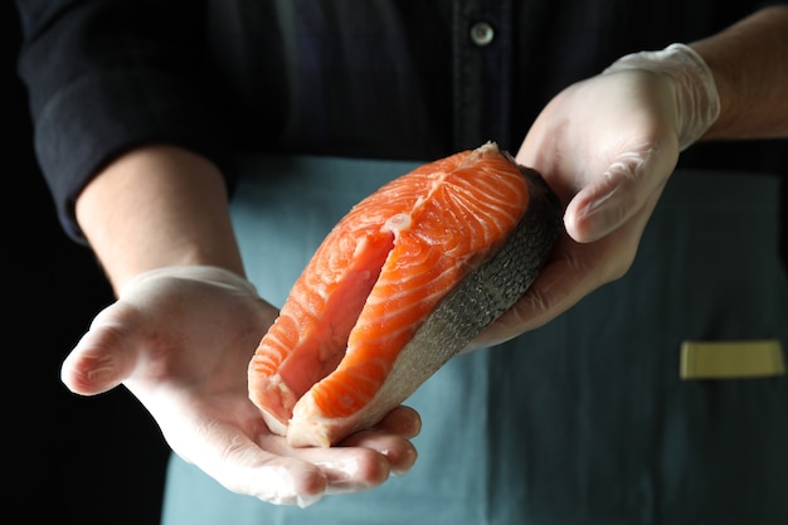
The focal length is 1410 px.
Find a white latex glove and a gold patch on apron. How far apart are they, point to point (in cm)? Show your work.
White latex glove: at (210, 388), depth ≈ 74.4 cm
Gold patch on apron: at (731, 359), depth ≈ 91.5 cm
Offset across the image ≈ 31.5 cm
Depth offset = 91.5 − 74.4 = 17.1 cm
Distance = √(offset across the image² + depth offset²) = √(31.5² + 17.1²) = 35.8 cm
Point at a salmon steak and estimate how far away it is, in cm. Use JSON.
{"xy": [402, 291], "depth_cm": 73.4}
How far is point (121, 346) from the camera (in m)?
0.695
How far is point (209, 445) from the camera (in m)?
0.695
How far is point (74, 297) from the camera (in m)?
1.111
